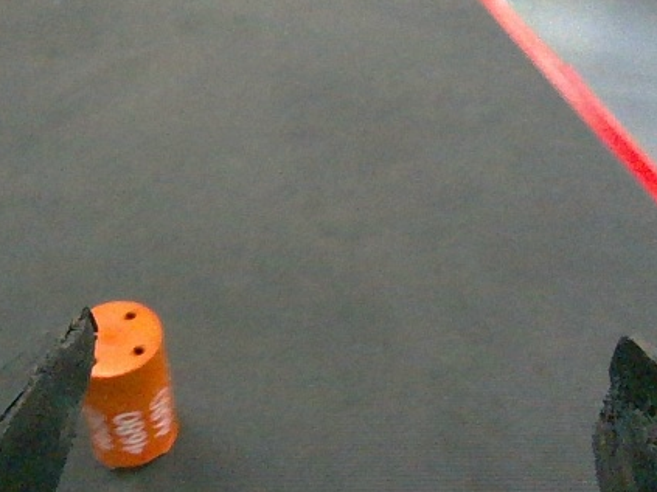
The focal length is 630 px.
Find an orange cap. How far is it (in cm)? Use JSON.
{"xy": [129, 412], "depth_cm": 29.4}
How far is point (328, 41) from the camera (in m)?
0.836
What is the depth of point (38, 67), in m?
0.751
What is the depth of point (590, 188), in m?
0.557
